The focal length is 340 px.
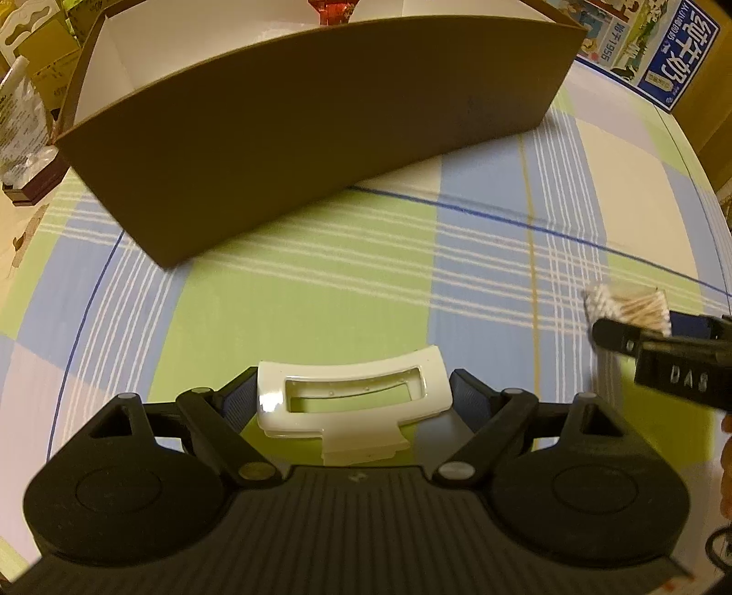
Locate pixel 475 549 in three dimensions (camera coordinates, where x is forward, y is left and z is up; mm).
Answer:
(39, -18, -40)

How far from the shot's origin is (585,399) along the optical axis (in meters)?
0.081

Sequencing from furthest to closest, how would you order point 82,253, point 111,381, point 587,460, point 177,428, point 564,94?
point 564,94 → point 82,253 → point 111,381 → point 177,428 → point 587,460

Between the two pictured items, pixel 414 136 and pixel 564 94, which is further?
pixel 564 94

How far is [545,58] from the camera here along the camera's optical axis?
6.88 inches

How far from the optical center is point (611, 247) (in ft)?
0.714

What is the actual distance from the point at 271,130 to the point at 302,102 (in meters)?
0.020

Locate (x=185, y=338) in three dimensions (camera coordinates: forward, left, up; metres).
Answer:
(0.177, 0.099, -0.027)

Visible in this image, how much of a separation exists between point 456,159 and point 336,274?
0.433ft

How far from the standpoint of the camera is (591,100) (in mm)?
305

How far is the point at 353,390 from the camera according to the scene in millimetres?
146

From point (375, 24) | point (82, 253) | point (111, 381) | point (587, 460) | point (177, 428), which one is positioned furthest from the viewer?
point (82, 253)

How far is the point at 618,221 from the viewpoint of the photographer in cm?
22.9

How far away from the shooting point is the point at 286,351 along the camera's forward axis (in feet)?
0.586

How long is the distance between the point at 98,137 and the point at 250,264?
119 mm

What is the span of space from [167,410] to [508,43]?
0.246 meters

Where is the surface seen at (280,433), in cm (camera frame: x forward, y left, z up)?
(13.0, 3.2, -5.9)

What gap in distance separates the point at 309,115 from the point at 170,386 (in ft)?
0.528

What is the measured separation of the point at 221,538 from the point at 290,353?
13.9 centimetres

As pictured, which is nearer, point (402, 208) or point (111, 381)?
point (111, 381)

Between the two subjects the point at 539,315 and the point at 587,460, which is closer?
the point at 587,460

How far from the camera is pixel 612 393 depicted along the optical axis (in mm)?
172

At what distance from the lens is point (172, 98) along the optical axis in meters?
0.103
